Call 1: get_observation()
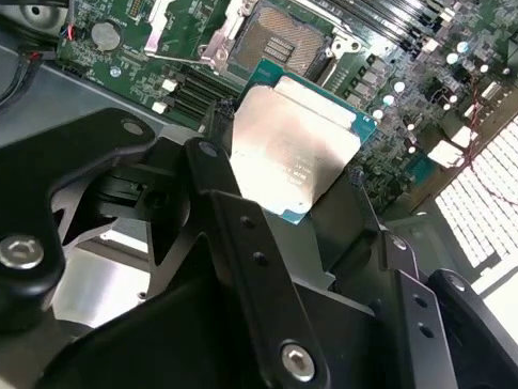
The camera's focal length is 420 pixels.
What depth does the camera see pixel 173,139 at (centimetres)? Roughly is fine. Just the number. 12
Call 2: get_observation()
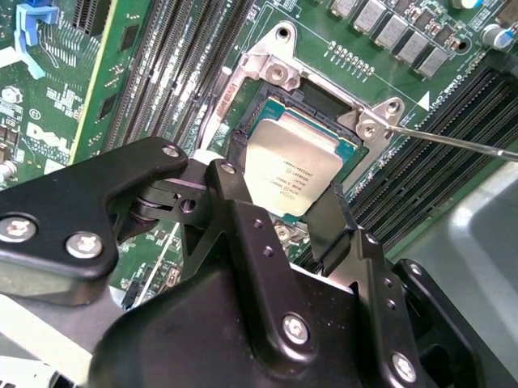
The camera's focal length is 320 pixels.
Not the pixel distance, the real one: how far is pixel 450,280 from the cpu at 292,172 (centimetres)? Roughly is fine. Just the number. 9
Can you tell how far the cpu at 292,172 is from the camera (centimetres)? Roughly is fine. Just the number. 15
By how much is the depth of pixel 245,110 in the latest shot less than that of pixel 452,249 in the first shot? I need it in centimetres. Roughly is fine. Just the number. 16
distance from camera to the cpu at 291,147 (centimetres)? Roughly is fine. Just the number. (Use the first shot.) 15
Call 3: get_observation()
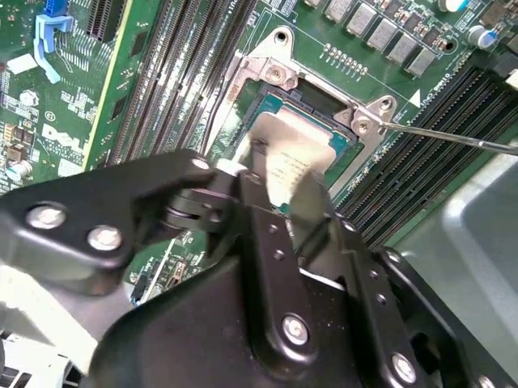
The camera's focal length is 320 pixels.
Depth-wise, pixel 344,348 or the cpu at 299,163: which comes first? pixel 344,348
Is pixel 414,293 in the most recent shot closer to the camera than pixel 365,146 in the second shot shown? yes
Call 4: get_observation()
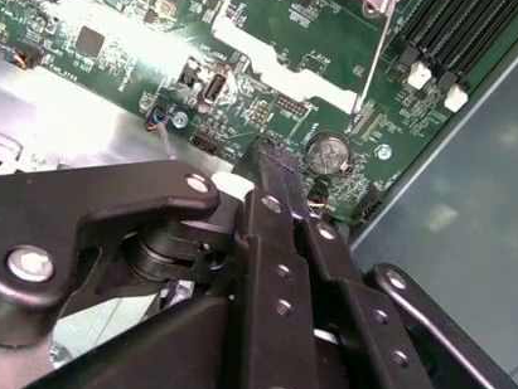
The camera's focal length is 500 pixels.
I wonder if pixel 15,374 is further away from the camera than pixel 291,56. no
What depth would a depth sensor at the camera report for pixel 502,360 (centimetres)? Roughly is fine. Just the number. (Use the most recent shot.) 16
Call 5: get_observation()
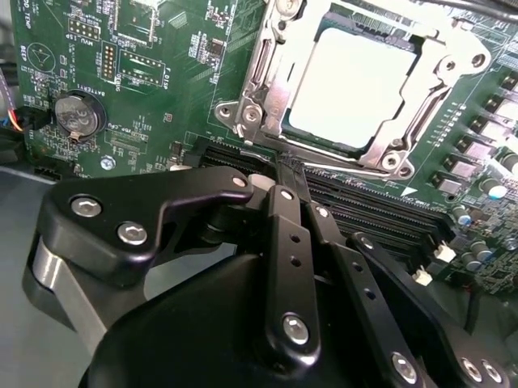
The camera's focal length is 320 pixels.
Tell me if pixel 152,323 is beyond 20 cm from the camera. no
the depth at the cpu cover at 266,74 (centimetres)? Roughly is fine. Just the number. 13
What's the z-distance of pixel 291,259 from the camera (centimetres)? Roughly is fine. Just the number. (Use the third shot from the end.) 8
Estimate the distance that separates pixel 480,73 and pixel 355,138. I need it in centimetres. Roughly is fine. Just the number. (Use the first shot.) 22
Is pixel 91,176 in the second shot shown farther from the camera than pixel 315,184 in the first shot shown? no
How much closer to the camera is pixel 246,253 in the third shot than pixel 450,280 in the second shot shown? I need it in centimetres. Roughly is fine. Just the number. 7
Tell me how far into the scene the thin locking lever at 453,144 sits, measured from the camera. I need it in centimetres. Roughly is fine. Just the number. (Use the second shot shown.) 10
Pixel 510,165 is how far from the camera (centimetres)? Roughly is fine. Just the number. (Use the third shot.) 15
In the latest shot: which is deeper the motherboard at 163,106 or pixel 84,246 motherboard at 163,106
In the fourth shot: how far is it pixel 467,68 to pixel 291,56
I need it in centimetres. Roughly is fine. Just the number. 8
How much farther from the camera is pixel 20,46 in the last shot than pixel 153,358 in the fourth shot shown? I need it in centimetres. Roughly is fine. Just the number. 7
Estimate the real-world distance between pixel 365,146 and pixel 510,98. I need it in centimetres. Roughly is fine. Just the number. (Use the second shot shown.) 6
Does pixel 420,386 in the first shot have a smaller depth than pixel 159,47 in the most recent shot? yes
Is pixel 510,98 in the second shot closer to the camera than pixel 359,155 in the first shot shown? yes
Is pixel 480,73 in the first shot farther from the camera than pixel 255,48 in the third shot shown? yes
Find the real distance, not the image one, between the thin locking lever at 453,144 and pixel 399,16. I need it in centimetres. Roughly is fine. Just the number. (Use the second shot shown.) 5
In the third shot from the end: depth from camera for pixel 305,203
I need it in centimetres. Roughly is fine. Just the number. 14
